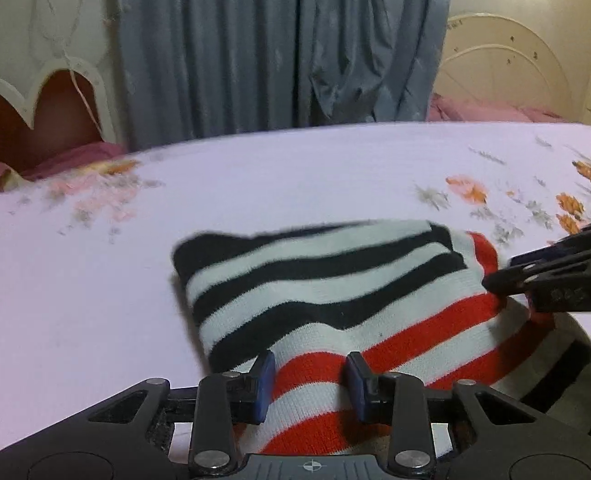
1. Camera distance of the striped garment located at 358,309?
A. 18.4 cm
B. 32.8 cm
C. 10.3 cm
A
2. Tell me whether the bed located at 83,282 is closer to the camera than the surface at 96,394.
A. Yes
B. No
B
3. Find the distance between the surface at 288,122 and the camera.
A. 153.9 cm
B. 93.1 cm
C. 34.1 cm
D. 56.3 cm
A
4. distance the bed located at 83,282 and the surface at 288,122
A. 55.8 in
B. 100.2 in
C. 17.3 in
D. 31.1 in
A
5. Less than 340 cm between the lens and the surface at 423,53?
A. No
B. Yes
B
